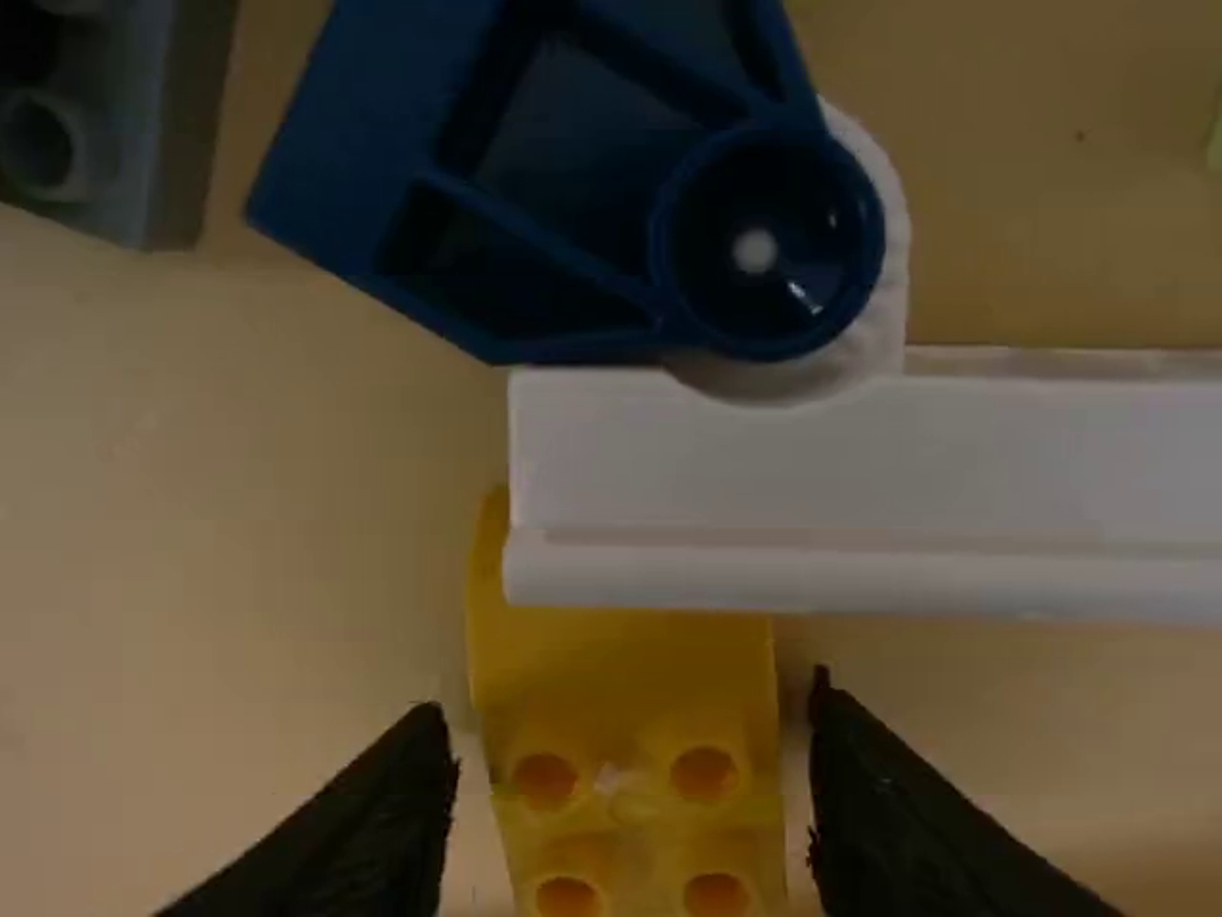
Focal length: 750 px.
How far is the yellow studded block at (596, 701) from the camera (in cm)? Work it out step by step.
Real size ≈ 3.2 cm
Opposite edges: (475, 707), (778, 694)
Apparent size = √((778 − 475)² + (707 − 694)²) = 303 px
Distance = focal length × real size / apparent size = 750 × 3.2 / 303 = 7.9 cm
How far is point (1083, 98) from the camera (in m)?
0.07
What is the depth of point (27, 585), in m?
0.10
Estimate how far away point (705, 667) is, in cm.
7.7
